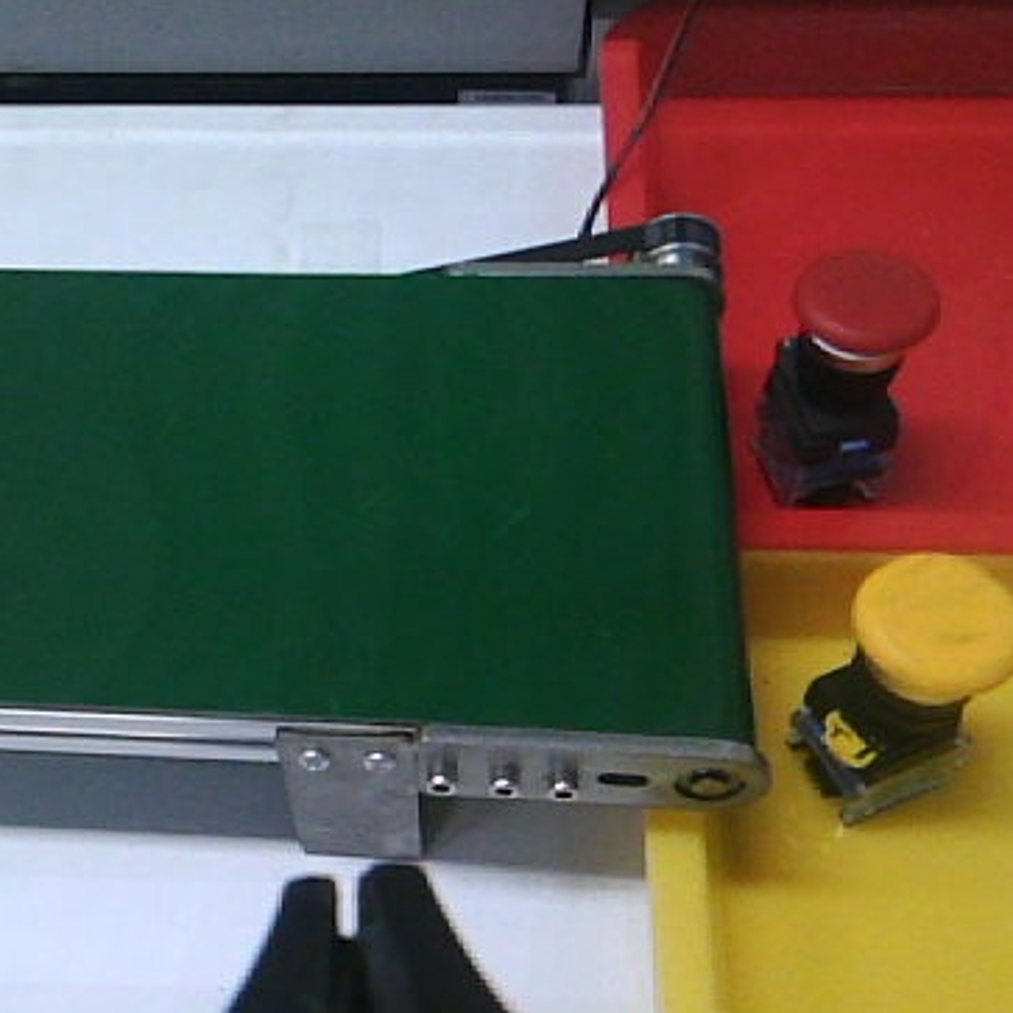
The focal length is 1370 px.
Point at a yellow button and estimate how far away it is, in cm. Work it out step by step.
Position in the image: (939, 629)
Endpoints: (868, 661), (1005, 592)
Size in the image = sqrt((1005 - 868)^2 + (661 - 592)^2) = 153 px
Actual size ≈ 3.6 cm
Distance = focal length * actual size / size in the image = 1370 * 3.6 / 153 = 32.2 cm
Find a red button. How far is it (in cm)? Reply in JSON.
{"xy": [869, 302], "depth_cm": 37.4}
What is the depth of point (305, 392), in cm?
37.8
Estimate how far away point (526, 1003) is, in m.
0.354
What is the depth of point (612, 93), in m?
0.505
